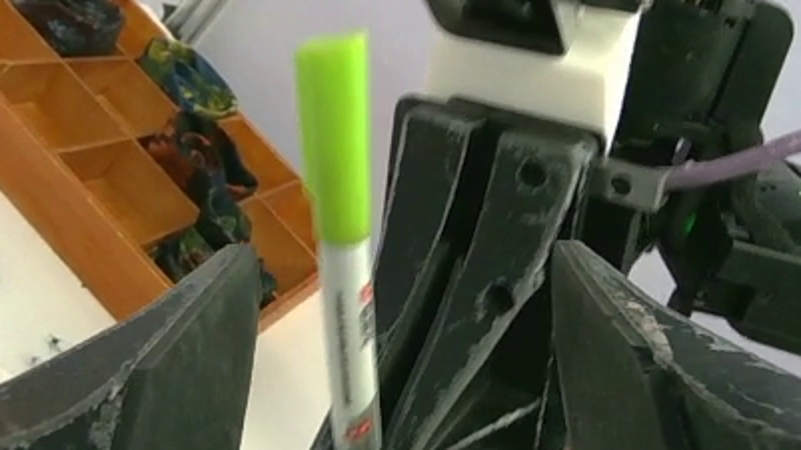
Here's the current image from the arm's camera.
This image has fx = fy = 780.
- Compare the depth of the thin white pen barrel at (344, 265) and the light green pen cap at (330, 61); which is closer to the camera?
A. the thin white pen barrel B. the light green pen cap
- B
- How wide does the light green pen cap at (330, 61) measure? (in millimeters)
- 12mm
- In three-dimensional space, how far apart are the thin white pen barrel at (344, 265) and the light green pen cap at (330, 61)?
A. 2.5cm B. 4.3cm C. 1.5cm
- B
